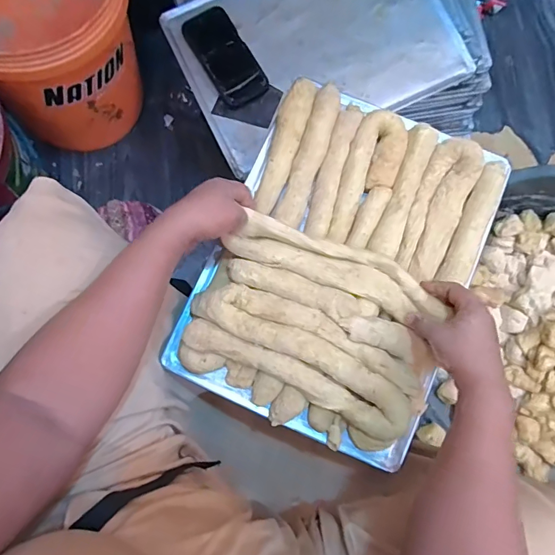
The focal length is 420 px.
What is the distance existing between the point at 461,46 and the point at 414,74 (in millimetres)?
91

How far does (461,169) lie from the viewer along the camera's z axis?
1.872 feet

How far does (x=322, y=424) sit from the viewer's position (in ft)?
1.673

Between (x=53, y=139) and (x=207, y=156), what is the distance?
30.5 cm

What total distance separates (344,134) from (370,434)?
1.267ft

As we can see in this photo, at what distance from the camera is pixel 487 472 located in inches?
14.29

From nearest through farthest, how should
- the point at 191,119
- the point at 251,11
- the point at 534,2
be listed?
the point at 251,11 < the point at 191,119 < the point at 534,2

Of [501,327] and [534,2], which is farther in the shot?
[534,2]

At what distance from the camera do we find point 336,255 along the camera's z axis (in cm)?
51.3

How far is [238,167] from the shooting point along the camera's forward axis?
2.253 ft

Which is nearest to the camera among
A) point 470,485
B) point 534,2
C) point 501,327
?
point 470,485

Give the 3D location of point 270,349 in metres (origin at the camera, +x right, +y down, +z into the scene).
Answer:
(-0.009, 0.086, 0.493)

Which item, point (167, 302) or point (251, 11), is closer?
point (167, 302)

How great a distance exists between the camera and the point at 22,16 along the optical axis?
78.1cm

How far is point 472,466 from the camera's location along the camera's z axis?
36.9 cm

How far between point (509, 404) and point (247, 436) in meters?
0.438

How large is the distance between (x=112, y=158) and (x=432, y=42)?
2.130ft

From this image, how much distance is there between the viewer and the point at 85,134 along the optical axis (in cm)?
79.6

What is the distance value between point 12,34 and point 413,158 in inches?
30.67

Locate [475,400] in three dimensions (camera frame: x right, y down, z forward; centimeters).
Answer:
(18.3, 11.5, 39.7)

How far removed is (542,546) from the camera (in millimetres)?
415

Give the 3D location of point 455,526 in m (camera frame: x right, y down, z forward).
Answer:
(0.142, 0.201, 0.340)

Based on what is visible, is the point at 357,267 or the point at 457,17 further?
the point at 457,17
